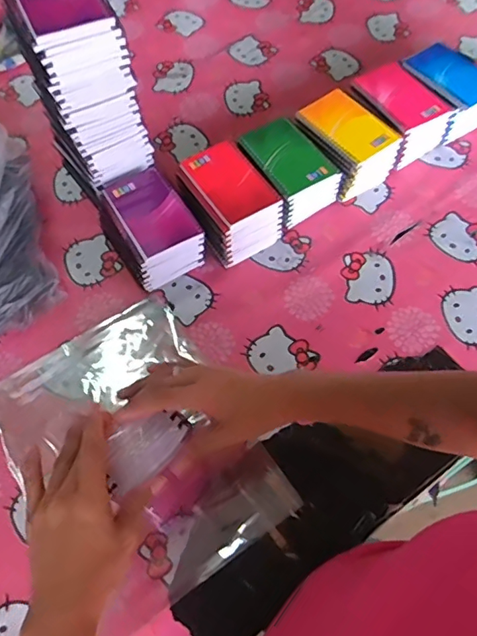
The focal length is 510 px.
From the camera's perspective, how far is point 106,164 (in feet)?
2.219

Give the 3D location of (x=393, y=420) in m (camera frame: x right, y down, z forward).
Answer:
(0.143, 0.094, 0.470)

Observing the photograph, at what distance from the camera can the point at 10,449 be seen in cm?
59.7

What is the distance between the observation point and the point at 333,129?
0.753 meters

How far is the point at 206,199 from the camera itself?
681 millimetres

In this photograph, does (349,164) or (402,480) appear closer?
(402,480)

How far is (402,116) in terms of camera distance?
756mm

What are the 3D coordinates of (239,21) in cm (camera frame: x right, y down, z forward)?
(0.1, -58.2, 99.6)

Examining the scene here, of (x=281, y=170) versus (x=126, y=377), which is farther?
(x=281, y=170)

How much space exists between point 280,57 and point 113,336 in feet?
2.067

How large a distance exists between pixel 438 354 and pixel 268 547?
321mm

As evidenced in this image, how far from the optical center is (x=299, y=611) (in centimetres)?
46.3

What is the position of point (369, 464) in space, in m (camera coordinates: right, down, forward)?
(0.151, 0.169, 0.589)

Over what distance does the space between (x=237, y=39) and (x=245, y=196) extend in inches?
18.90

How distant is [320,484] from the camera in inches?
23.01

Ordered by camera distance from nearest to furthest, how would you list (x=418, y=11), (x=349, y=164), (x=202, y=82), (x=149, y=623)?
(x=149, y=623)
(x=349, y=164)
(x=202, y=82)
(x=418, y=11)

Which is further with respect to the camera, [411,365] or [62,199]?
[62,199]

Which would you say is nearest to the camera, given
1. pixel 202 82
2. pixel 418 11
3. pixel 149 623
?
pixel 149 623

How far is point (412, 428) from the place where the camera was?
0.467 m

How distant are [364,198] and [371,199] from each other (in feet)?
0.033

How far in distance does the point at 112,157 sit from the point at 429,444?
51.8 cm

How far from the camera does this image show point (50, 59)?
1.702ft

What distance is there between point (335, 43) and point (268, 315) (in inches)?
23.84
